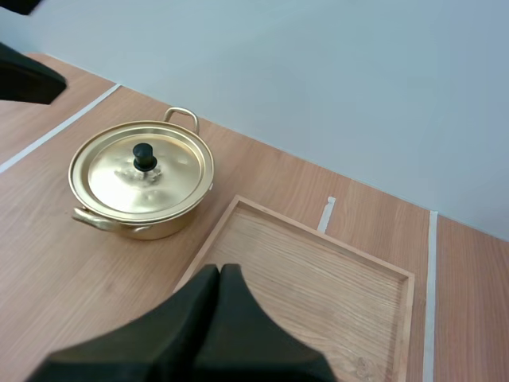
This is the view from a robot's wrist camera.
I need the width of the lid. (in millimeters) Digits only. 168
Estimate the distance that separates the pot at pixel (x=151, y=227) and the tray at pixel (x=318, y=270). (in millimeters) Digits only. 213
